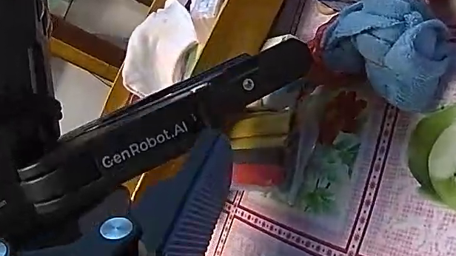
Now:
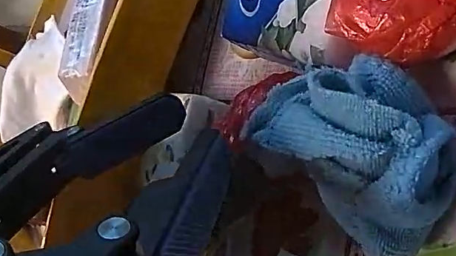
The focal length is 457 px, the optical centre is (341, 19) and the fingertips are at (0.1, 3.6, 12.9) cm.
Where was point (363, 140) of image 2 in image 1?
[388, 19]
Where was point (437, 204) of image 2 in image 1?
[434, 64]
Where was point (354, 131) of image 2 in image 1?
[383, 15]
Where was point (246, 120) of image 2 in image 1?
[324, 34]
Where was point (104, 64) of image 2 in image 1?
[221, 22]
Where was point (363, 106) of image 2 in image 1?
[389, 0]
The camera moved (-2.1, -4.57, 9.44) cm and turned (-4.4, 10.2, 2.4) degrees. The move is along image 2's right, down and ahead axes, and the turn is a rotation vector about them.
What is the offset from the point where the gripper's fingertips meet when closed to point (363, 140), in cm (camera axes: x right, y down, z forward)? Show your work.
In image 1: (388, 19)
Lens distortion: small
Without the rotation = (388, 19) rotated by (4.4, -10.2, -2.4) degrees = (306, -16)
Parallax in y = -16 − 140 = -156 px
Pixels from centre = -16 − 19 = -35 px
Depth = (focal length × move down − pixels from centre × move ahead) ÷ parallax = (457 × (-4.57) − (-35) × 9.44) ÷ (-156) = (-2088.49 − (-330.4)) ÷ (-156) = -1758.09 ÷ (-156) = 11.3 cm
Right of the camera = (x − centre x) × depth ÷ focal length = (363 − 341) × 11.3 ÷ 457 = 0.5 cm
Down from the camera = (y − centre y) × depth ÷ focal length = (140 − 19) × 11.3 ÷ 457 = 3.0 cm
From the fingertips = (right, down, depth) − fingertips = (0.5, 3.0, 11.3) − (0.1, 3.6, 12.9) = (0.4, -0.6, -1.6) cm
Between the fingers? yes
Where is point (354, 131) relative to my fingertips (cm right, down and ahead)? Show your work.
In image 1: (383, 15)
Lens distortion: small
Without the rotation = (383, 15) rotated by (4.4, -10.2, -2.4) degrees = (300, -20)
Parallax in y = -20 − 131 = -151 px
Pixels from centre = -20 − 19 = -39 px
Depth = (focal length × move down − pixels from centre × move ahead) ÷ parallax = (457 × (-4.57) − (-39) × 9.44) ÷ (-151) = (-2088.49 − (-368.16)) ÷ (-151) = -1720.33 ÷ (-151) = 11.4 cm
Right of the camera = (x − centre x) × depth ÷ focal length = (354 − 341) × 11.4 ÷ 457 = 0.3 cm
Down from the camera = (y − centre y) × depth ÷ focal length = (131 − 19) × 11.4 ÷ 457 = 2.8 cm
From the fingertips = (right, down, depth) − fingertips = (0.3, 2.8, 11.4) − (0.1, 3.6, 12.9) = (0.2, -0.8, -1.5) cm
Between the fingers? maybe
